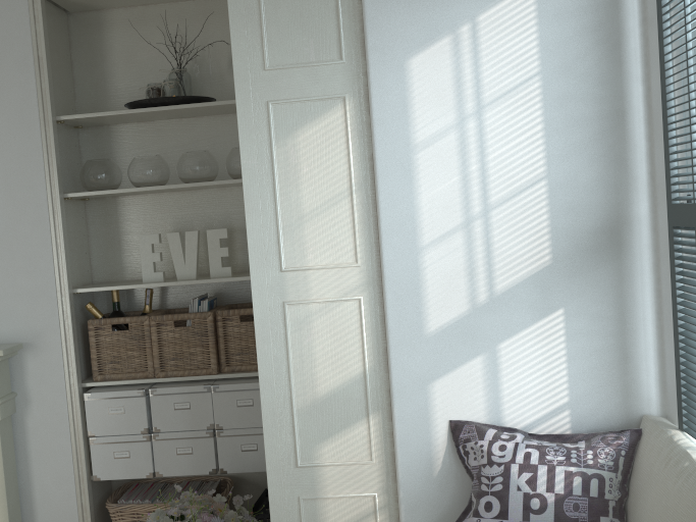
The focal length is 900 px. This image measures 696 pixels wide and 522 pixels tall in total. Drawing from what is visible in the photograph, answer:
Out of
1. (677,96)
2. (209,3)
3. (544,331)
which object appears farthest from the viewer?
(209,3)

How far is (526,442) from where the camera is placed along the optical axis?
2.61m

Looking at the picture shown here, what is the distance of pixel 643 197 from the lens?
265cm

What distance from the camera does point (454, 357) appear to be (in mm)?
2702

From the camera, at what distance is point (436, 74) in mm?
2660

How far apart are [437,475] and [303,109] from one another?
1.17 m

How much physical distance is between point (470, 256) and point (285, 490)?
92 centimetres

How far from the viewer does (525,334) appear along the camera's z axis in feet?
8.83

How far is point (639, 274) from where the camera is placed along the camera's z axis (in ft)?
8.75

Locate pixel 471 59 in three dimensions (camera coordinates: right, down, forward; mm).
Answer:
(356, -582, 2654)

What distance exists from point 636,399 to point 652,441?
20 centimetres

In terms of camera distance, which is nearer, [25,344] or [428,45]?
[428,45]

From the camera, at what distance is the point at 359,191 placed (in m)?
2.72

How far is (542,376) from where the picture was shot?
2694 mm

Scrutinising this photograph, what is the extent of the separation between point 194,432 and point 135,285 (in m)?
0.67

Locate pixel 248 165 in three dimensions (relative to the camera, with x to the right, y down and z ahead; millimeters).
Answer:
(-303, -289, 2732)

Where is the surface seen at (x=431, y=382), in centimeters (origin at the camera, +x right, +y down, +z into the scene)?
(25, 36, 271)

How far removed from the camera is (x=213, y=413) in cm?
375

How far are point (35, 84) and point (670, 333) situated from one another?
8.70 ft

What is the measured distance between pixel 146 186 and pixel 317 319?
1.43 metres

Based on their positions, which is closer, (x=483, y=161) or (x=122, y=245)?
(x=483, y=161)

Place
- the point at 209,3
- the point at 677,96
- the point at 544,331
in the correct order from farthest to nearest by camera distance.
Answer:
1. the point at 209,3
2. the point at 544,331
3. the point at 677,96

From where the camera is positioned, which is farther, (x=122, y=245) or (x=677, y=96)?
(x=122, y=245)
